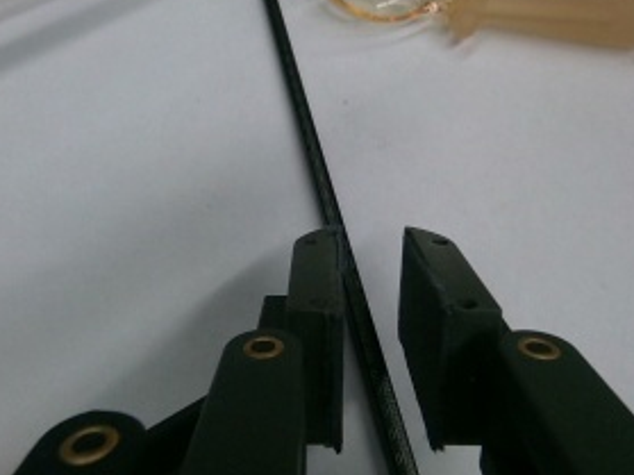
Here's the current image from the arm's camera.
The camera depth at the surface at x=207, y=417 is 5.6 centimeters.
The surface at x=19, y=267 and the surface at x=207, y=417 are 8.4 centimeters apart.
The estimated depth of the surface at x=19, y=267 from the camera is 11.6 centimeters.
The Euclidean distance from the surface at x=189, y=192 to the surface at x=580, y=335 measures 10.9 centimeters.
The surface at x=62, y=335 appears at a camera distance of 11.1 centimeters.
The difference in camera distance, the surface at x=580, y=335 minus the surface at x=464, y=417, is 5.2 centimeters.
